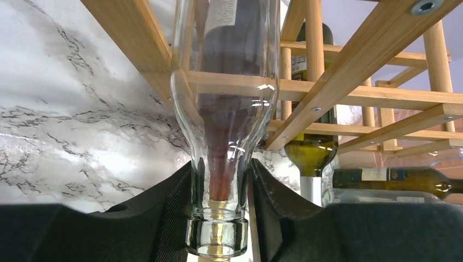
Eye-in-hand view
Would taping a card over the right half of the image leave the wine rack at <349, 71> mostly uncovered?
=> no
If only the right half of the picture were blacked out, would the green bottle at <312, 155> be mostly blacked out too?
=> yes
